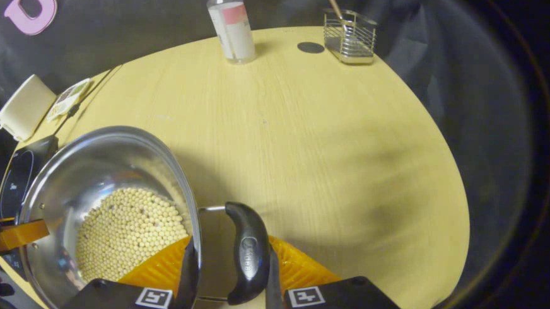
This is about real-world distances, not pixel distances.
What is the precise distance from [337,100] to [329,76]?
6.1 cm

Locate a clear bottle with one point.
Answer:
[231,21]

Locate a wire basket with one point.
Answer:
[349, 36]

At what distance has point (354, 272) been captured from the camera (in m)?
0.153

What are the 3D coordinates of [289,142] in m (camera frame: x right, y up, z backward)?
(0.017, 0.015, -0.235)

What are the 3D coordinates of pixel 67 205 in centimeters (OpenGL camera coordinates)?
(-27.2, -8.3, -15.5)

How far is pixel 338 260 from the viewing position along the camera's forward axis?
0.162 metres

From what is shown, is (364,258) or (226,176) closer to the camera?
(364,258)

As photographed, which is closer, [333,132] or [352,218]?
[352,218]

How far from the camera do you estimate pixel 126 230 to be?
16.5 cm

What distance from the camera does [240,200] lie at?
0.653ft

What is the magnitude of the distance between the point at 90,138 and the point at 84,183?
0.256ft

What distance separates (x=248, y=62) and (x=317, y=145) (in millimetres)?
222

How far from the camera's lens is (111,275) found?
12.8 cm

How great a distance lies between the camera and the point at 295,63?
1.052 ft

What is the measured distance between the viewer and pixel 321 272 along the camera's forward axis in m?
0.090

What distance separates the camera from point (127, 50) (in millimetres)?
376

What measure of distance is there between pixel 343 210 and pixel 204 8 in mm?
517

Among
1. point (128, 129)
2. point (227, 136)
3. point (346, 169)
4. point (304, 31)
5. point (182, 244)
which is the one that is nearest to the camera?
point (182, 244)
